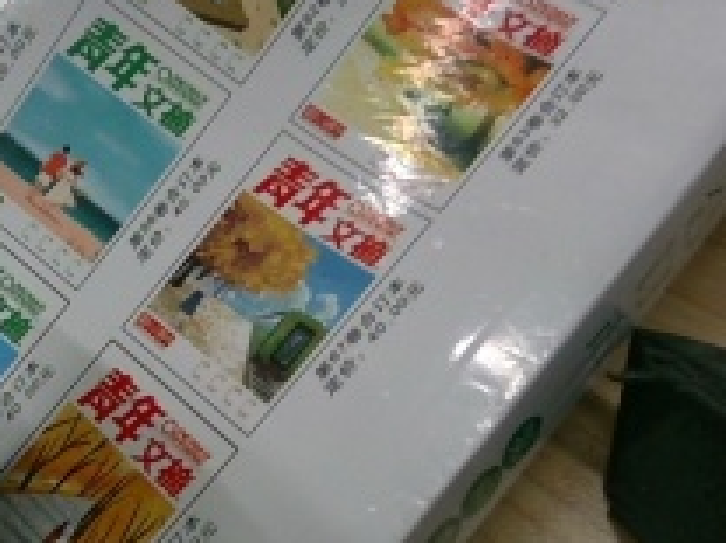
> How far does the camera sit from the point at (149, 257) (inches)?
3.7
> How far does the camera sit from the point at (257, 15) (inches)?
4.4
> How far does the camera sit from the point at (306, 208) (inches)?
3.7
